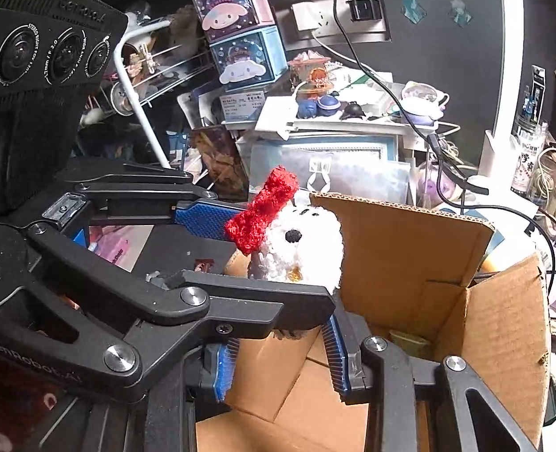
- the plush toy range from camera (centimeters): 10.0
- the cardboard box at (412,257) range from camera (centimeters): 18.7
